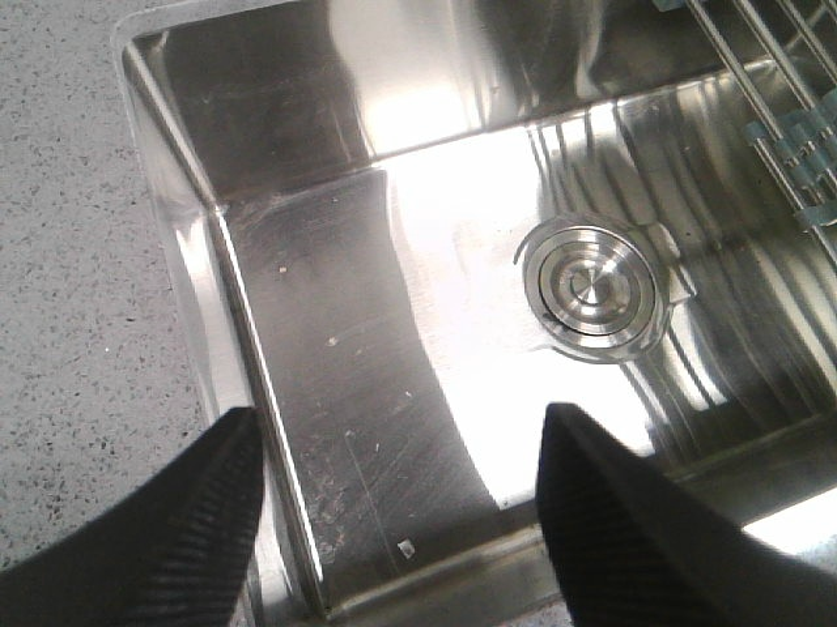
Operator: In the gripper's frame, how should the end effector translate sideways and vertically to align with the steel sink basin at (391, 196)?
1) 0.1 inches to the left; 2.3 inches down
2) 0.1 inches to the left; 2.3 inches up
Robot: 1) 0.1 inches to the left; 2.3 inches down
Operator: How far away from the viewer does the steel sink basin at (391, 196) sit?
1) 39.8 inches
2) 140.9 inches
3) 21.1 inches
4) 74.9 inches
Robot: 3) 21.1 inches
